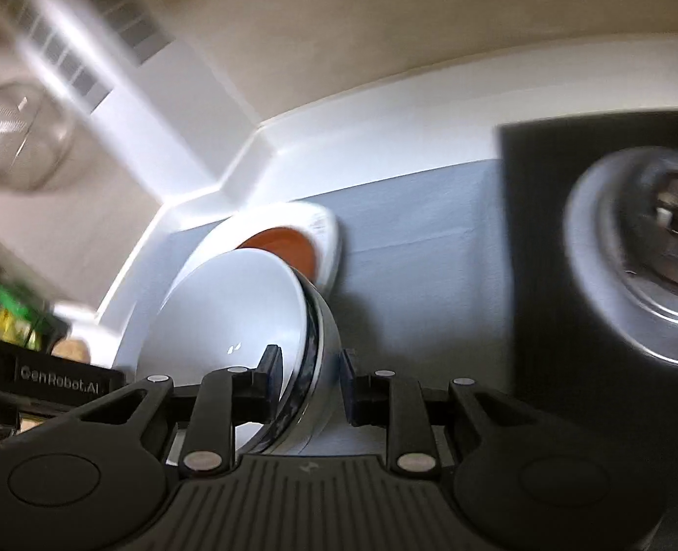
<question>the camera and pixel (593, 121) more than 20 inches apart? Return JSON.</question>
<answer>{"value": false}</answer>
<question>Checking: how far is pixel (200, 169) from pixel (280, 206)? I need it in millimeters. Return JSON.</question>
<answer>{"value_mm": 174}</answer>
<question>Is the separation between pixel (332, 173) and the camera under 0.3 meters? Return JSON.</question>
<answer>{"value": false}</answer>
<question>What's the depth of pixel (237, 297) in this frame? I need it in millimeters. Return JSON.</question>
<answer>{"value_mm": 188}</answer>
